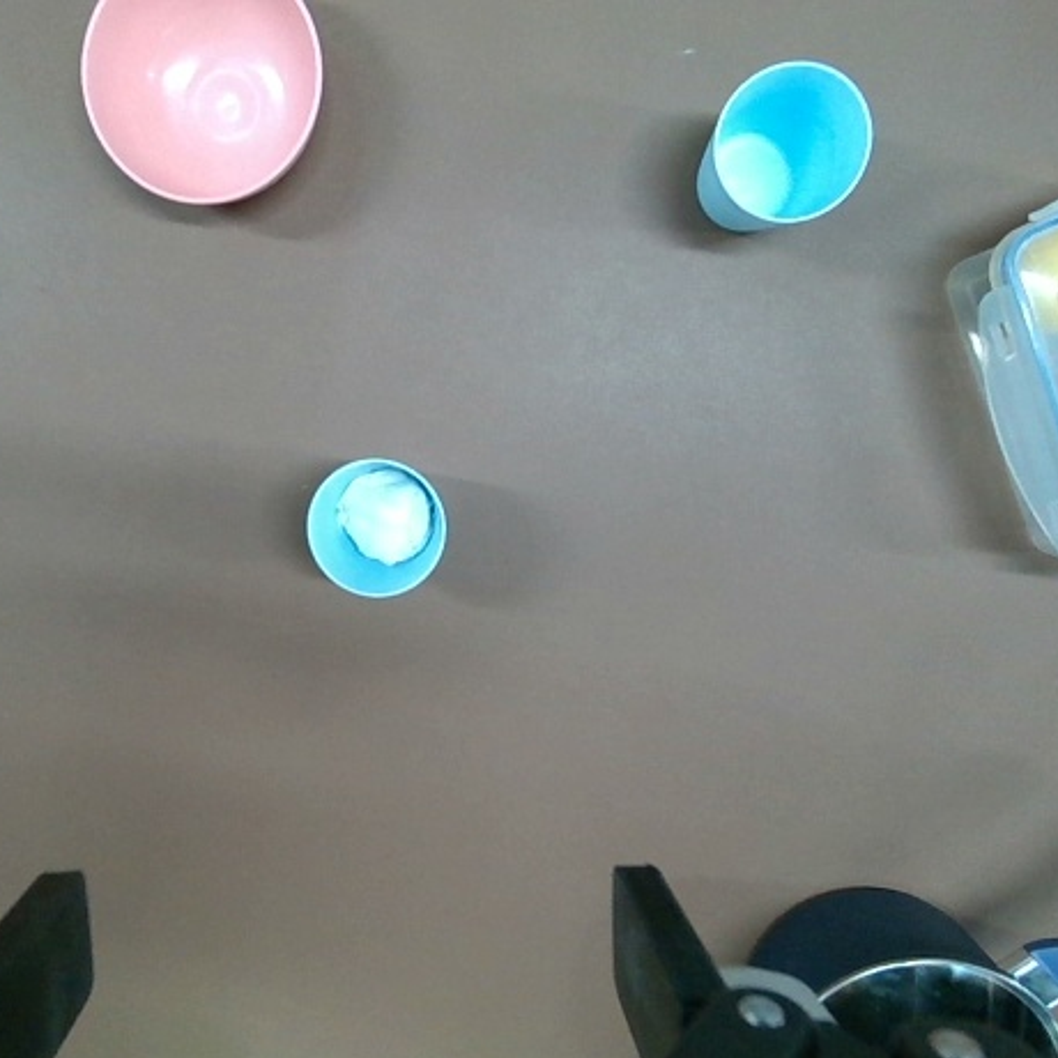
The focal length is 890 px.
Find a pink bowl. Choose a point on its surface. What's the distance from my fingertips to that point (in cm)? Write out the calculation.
Where the fingertips would meet: at (354, 879), depth ≈ 16.4 cm
Pink bowl: at (201, 90), depth ≈ 53.5 cm
Ahead = object depth - fingertip depth = 53.5 - 16.4 = 37.1 cm
Right of the fingertips ≈ -11.7 cm
Down from the fingertips ≈ -34.1 cm
Straight-line distance = sqrt(ahead^2 + right^2 + down^2) = sqrt(37.1^2 + (-11.7)^2 + (-34.1)^2) = 51.7 cm
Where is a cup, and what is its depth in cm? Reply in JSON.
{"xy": [787, 150], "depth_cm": 51.1}
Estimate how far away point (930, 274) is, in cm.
52.7
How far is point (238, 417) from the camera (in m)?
0.577
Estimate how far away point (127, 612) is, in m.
0.606
